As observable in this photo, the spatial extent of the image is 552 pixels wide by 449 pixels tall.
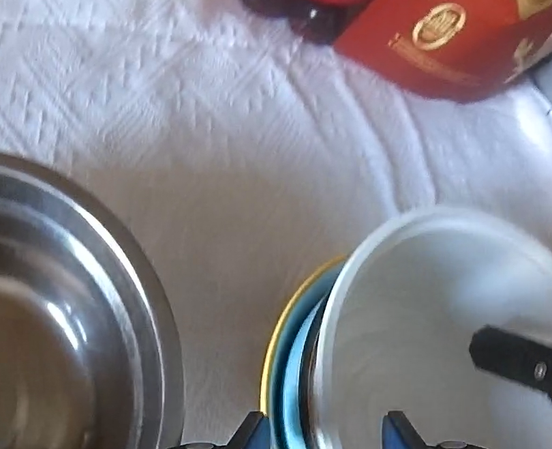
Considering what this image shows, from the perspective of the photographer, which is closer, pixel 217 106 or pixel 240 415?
pixel 240 415

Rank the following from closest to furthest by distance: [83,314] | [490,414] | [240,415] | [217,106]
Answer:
[490,414], [83,314], [240,415], [217,106]

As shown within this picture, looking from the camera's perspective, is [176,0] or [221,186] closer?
[221,186]

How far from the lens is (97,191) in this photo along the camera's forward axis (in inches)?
10.19

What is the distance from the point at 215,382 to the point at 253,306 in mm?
48

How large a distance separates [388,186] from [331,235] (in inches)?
2.72

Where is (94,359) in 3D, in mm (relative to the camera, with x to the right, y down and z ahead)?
(-79, 56, 205)

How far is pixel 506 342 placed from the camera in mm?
171

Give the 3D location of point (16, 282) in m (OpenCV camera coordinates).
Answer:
(-0.118, 0.022, 0.208)

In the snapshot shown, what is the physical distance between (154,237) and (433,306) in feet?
0.506

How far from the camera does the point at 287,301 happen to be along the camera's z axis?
0.280 meters

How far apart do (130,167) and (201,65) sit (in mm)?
95

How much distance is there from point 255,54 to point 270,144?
77 millimetres

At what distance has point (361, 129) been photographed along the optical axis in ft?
1.209

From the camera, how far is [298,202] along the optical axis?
31.4 centimetres

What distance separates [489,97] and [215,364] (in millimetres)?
394

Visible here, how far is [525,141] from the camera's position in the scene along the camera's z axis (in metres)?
0.471

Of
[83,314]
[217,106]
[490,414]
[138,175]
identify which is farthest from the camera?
[217,106]

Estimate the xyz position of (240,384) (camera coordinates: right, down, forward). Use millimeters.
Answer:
(-19, 79, 246)

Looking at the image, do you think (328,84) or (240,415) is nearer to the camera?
(240,415)

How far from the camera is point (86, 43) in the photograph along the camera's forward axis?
0.291 metres

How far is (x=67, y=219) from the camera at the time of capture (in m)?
0.189

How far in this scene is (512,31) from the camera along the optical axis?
341 millimetres
